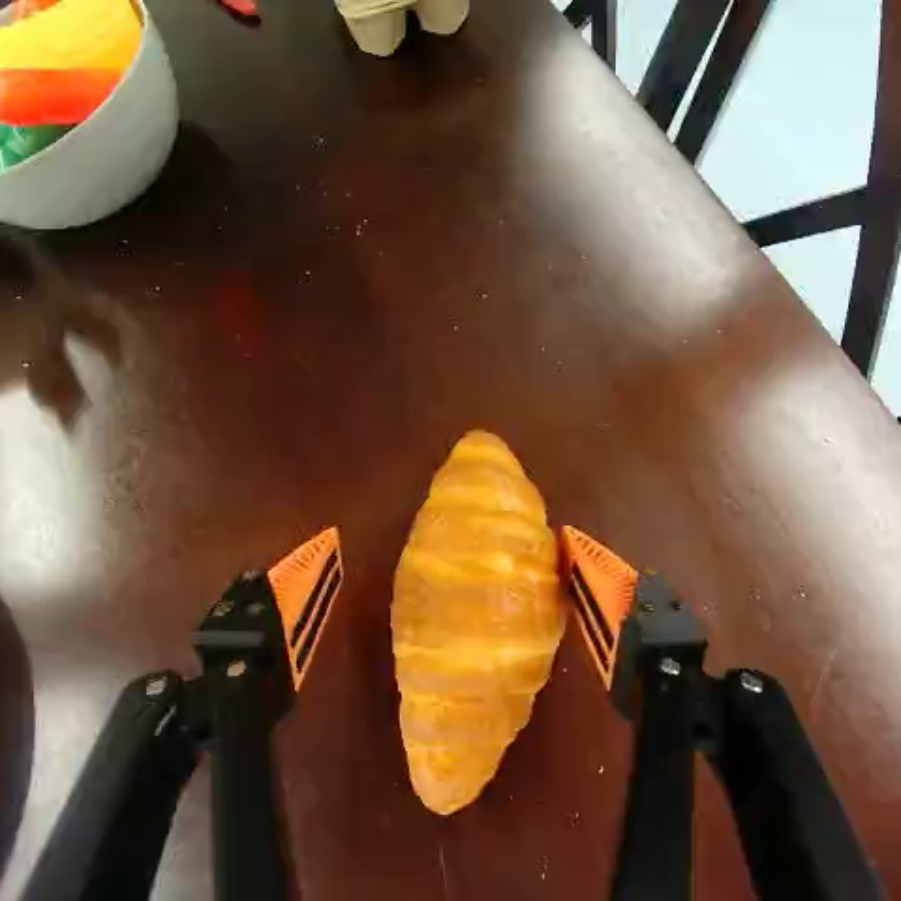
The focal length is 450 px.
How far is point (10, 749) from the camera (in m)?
0.202
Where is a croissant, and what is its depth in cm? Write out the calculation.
Pixel: (477, 618)
Opposite edges: (478, 430), (478, 798)
Size in the image = 798 - 430 = 368 px
True size ≈ 13.9 cm
Depth = focal length * true size / size in the image = 450 * 13.9 / 368 = 17.0 cm
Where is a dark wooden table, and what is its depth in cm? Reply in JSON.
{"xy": [714, 472], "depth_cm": 20.2}
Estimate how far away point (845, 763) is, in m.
0.167
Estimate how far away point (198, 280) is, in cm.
26.6
